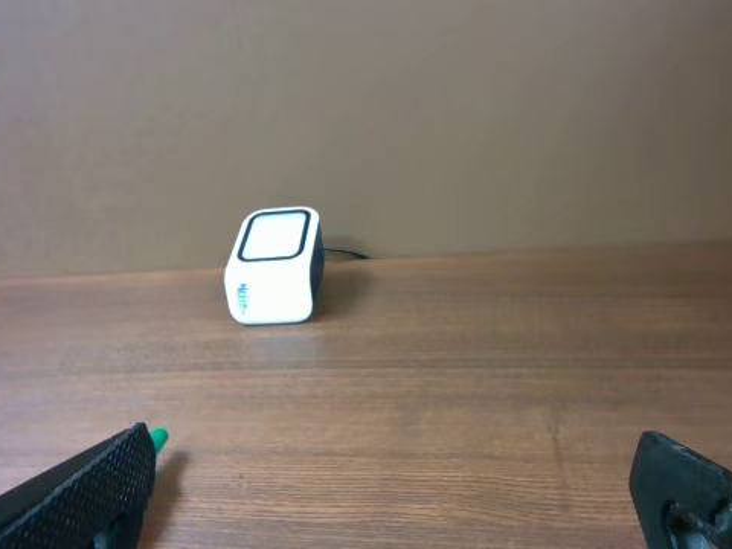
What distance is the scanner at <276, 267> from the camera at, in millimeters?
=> Approx. 506mm
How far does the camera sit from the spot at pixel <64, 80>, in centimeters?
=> Approx. 59.9cm
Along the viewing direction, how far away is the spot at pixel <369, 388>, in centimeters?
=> Approx. 40.8cm
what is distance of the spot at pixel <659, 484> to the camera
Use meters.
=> Approx. 0.083m
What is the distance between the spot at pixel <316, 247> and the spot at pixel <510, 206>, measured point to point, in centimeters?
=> Approx. 24.2cm
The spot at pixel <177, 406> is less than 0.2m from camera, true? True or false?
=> False
